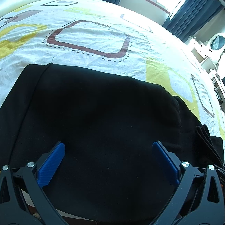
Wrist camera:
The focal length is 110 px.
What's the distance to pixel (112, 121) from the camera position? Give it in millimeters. About 133 millimeters.
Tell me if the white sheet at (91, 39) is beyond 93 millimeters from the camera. Yes.
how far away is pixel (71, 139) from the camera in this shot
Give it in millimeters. About 111 millimeters.
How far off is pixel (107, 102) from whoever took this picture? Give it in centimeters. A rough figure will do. About 13 centimeters.
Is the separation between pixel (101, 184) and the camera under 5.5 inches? Yes.
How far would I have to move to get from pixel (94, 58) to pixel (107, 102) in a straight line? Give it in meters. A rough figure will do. About 0.12 meters.
